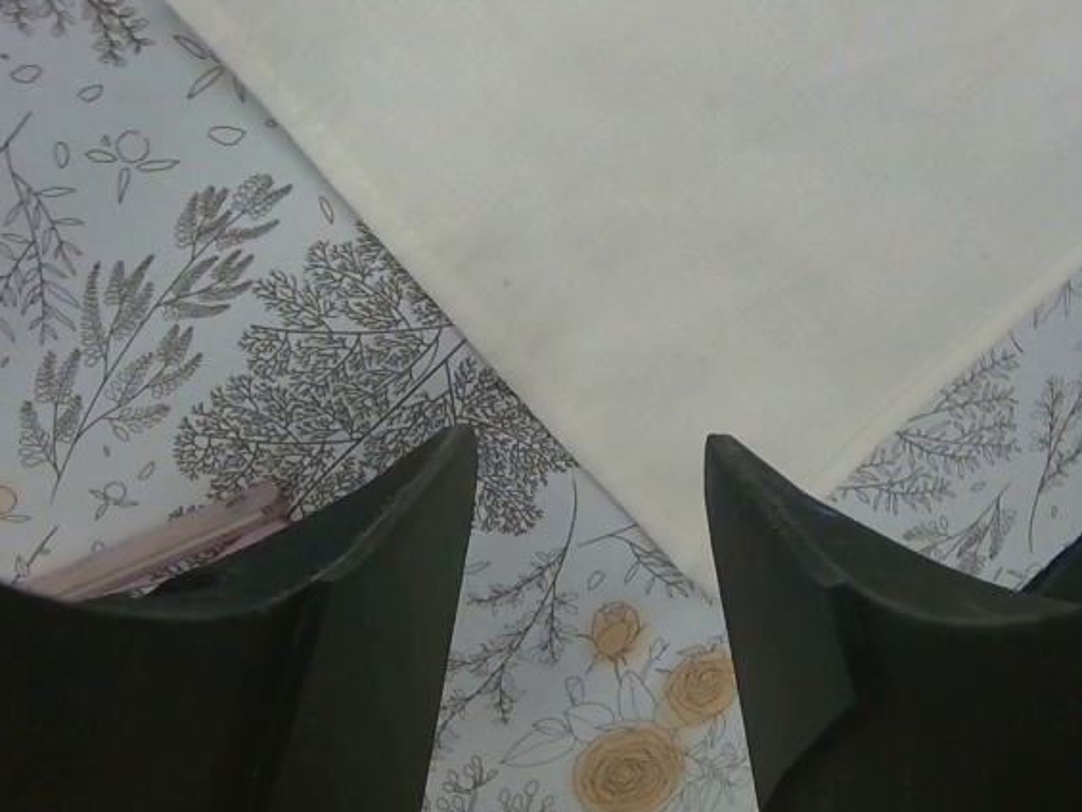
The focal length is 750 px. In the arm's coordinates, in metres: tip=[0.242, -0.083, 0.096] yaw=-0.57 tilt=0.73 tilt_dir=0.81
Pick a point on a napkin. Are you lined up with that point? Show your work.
Napkin: at (730, 161)
Spot straight below the gripper: (546, 375)
Gap right in the image ≈ 0.055 m
Gap up in the image ≈ 0.064 m
Image right, in the arm's axes = (cos(yaw), sin(yaw)) = (cos(-0.57), sin(-0.57)) = (0.842, -0.540)
Image up, in the arm's axes = (-sin(yaw), cos(yaw)) = (0.540, 0.842)
Move = gap right × image right + gap up × image up = 0.055 × (0.842, -0.540) + 0.064 × (0.540, 0.842) = (0.081, 0.024) m
Target = tip + move = (0.242, -0.083) + (0.081, 0.024) = (0.323, -0.059) m
Distance to move = √(0.081² + 0.024²) = 0.084 m
Lined up (within 0.02 m)? 0.084 ≥ 0.02, so no
